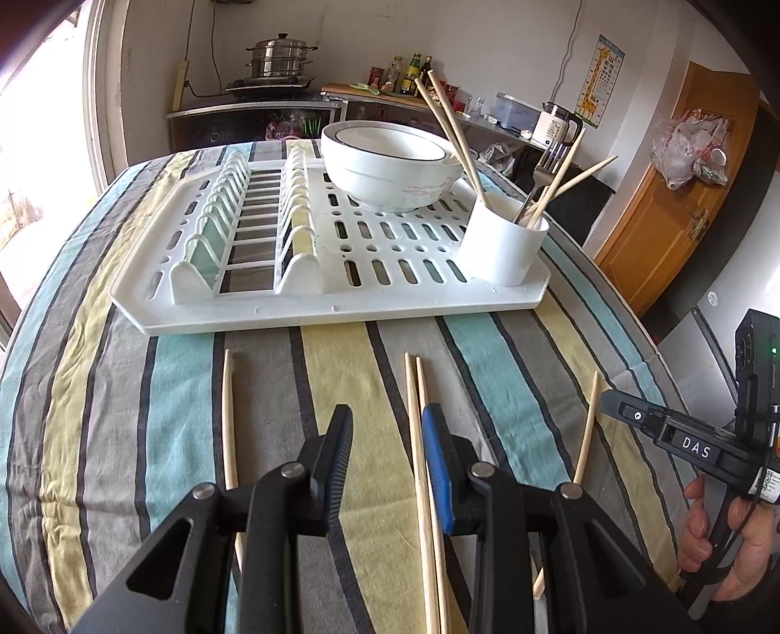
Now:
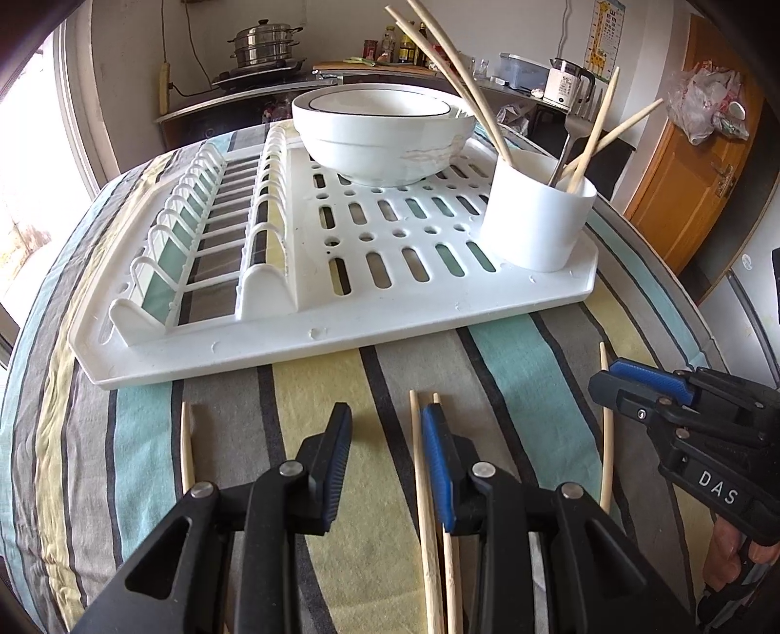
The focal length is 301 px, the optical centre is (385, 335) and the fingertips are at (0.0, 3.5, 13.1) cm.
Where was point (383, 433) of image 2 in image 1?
[382, 382]
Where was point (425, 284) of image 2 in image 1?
[415, 285]
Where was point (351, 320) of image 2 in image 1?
[361, 303]
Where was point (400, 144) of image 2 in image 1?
[404, 180]
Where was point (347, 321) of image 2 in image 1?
[359, 303]
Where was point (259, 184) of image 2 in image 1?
[286, 195]
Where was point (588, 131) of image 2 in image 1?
[550, 182]
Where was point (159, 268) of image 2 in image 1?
[209, 246]
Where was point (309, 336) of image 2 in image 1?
[332, 309]
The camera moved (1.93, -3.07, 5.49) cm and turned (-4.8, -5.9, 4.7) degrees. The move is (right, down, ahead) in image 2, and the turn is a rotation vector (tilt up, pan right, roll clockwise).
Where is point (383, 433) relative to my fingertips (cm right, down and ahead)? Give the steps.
Same point in image 1: (382, 382)
Lens distortion: small
With the camera's turn undone = (382, 382) rotated by (4.8, 5.9, -4.7) degrees = (416, 355)
Shift in y = 355 - 433 = -78 px
Pixels from centre = 355 - 335 = 20 px
Depth = (focal length * move down - pixels from centre * move ahead) / shift = (301 * (-3.07) - 20 * 5.49) / (-78) = (-924.07 - 109.8) / (-78) = -1033.87 / (-78) = 13.3 cm
Right of the camera ≈ -0.1 cm
Down from the camera ≈ 4.5 cm
Offset = (right, down, depth) - fingertips = (-0.1, 4.5, 13.3) - (0.0, 3.5, 13.1) = (-0.1, 1.0, 0.2) cm
Between the fingers? maybe
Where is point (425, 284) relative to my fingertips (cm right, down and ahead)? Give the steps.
Same point in image 1: (415, 285)
Lens distortion: small
With the camera's turn undone = (415, 285) rotated by (4.8, 5.9, -4.7) degrees = (442, 254)
Shift in y = 254 - 284 = -30 px
Pixels from centre = 254 - 335 = -81 px
Depth = (focal length * move down - pixels from centre * move ahead) / shift = (301 * (-3.07) - (-81) * 5.49) / (-30) = (-924.07 - (-444.69)) / (-30) = -479.38 / (-30) = 16.0 cm
Right of the camera = (x - centre x) * depth / focal length = (425 - 385) * 16.0 / 301 = 2.1 cm
Down from the camera = (y - centre y) * depth / focal length = (284 - 335) * 16.0 / 301 = -2.7 cm
Offset = (right, down, depth) - fingertips = (2.1, -2.7, 16.0) - (0.0, 3.5, 13.1) = (2.1, -6.2, 2.9) cm
Between the fingers? no
